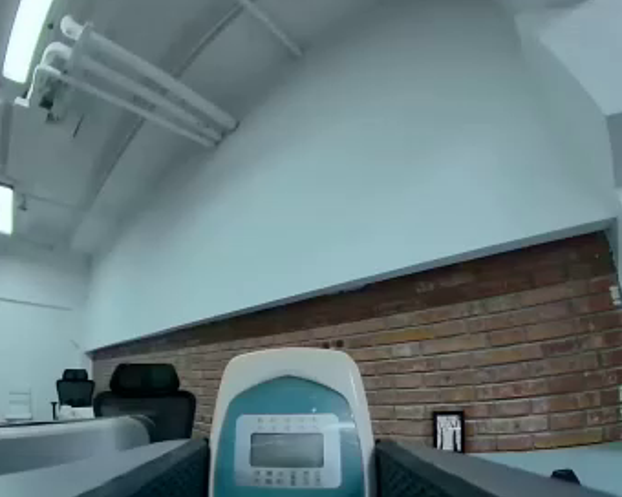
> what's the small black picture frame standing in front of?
the brick part of the wall
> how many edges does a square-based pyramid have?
It has eight edges, four around the base and four rising to the apex.
> For my depth test, please say which of the spot at column 152, row 126 and the spot at column 284, row 448 is the farther object. Use a full sentence.
Seen from the camera, of the spot at column 152, row 126 and the spot at column 284, row 448 the further one is the spot at column 152, row 126.
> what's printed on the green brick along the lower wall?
The brick is reddish-brown, not green, and I don't see any print on it.
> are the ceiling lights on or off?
on
